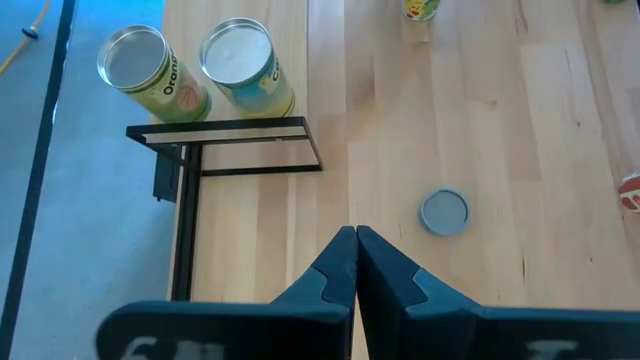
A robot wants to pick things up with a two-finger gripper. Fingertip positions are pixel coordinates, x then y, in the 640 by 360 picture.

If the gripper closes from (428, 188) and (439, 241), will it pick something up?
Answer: Yes

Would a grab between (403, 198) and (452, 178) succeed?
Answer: No

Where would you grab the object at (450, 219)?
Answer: [[424, 190], [459, 240]]

